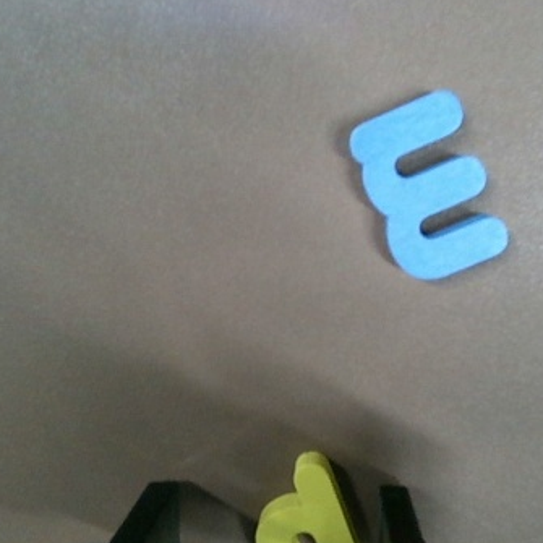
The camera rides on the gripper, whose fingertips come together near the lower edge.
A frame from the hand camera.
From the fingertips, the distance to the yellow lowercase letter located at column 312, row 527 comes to 1.9 centimetres.
